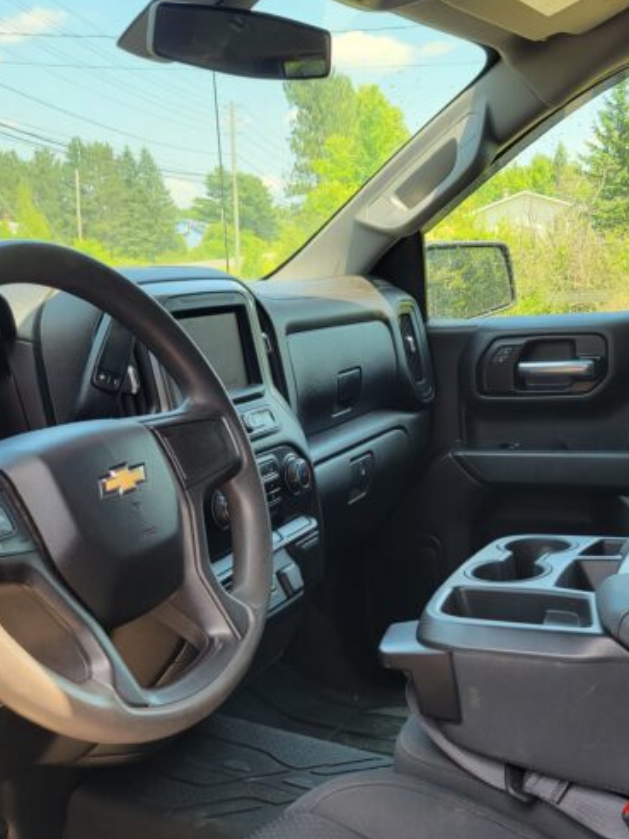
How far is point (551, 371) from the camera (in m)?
1.802
